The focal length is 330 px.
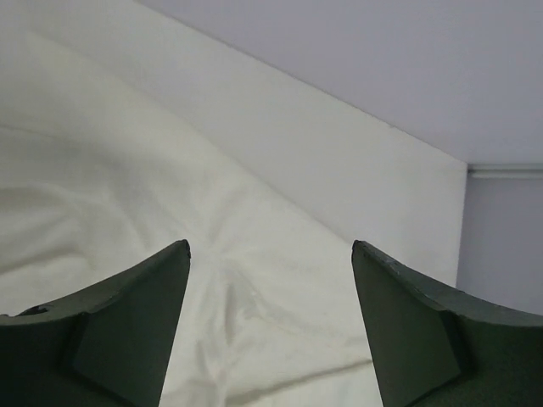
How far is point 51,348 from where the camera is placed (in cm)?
5.8

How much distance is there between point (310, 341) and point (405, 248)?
25.0 cm

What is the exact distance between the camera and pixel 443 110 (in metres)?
0.362

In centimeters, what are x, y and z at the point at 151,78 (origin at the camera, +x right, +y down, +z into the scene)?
(-7.4, -7.9, 20.0)

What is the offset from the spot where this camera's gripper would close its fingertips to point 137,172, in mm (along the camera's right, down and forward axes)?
(-80, -39, 50)

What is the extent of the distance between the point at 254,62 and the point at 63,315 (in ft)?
0.775

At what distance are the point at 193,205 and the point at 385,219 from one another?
0.301 m

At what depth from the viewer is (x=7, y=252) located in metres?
0.157

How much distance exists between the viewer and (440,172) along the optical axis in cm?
60.5

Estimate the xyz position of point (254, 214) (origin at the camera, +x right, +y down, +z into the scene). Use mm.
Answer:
(-16, 4, 271)

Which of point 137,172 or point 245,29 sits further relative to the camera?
point 245,29

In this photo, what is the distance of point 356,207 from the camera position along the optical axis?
0.389 m

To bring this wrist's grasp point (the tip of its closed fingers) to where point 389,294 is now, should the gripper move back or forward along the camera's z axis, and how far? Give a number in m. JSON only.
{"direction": "back", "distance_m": 0.046}

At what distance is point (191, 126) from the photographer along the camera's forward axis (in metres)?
0.223

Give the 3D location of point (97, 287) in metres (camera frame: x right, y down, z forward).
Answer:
(-0.048, 0.022, 0.091)

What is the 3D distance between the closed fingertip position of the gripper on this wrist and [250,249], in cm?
12.4

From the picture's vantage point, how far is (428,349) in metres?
0.077

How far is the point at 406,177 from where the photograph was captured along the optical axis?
19.33 inches

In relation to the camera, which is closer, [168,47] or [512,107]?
[168,47]

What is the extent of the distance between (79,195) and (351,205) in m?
0.281

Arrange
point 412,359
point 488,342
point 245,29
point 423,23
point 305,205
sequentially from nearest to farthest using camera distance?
point 488,342, point 412,359, point 423,23, point 245,29, point 305,205

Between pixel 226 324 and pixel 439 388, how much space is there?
0.206m

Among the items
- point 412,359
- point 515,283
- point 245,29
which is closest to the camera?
point 412,359

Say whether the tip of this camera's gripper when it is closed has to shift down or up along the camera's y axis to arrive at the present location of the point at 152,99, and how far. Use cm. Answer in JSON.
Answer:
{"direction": "up", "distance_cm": 8.4}

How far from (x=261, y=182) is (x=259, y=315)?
0.112 meters

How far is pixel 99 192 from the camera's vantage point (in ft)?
0.604

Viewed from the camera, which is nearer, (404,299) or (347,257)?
(404,299)
